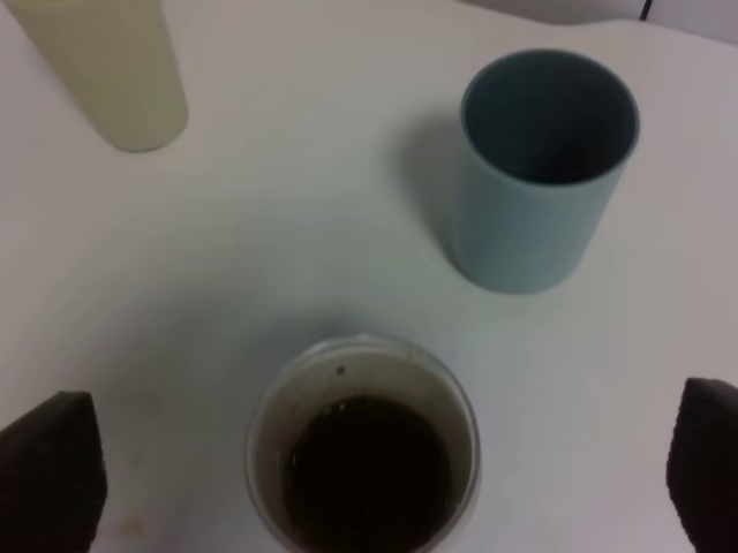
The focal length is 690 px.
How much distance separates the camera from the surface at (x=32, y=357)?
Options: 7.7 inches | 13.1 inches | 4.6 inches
13.1 inches
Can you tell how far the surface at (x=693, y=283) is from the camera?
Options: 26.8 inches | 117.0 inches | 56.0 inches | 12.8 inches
12.8 inches
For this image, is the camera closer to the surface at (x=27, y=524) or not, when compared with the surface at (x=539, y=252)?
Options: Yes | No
Yes
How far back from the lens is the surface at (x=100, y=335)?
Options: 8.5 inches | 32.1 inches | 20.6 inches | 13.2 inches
13.2 inches
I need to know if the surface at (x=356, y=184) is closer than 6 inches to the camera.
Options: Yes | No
No
